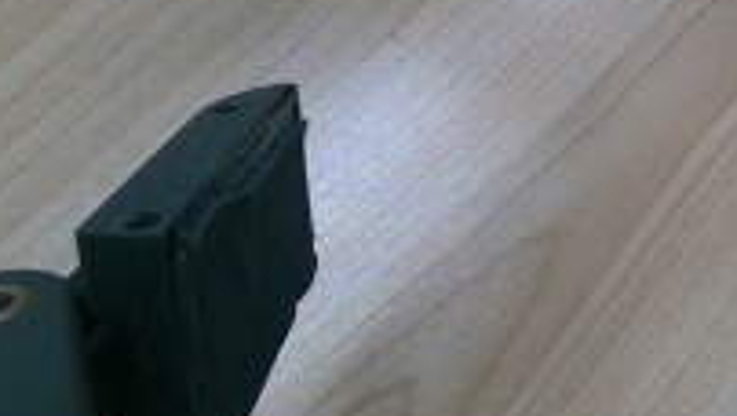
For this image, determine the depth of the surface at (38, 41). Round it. about 17cm
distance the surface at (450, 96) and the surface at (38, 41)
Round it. about 8cm
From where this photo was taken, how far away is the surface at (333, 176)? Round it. about 16cm
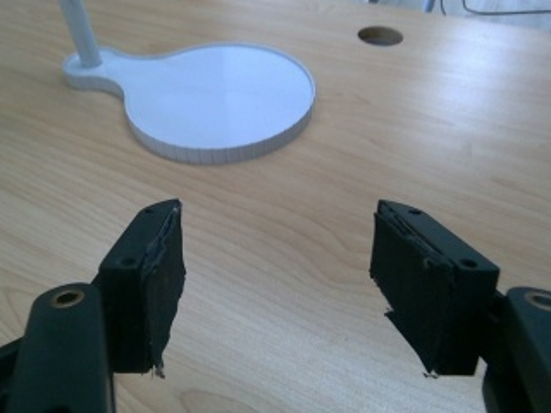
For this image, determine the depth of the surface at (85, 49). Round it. about 34cm
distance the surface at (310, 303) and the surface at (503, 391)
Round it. about 15cm
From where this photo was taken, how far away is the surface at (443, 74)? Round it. about 37cm
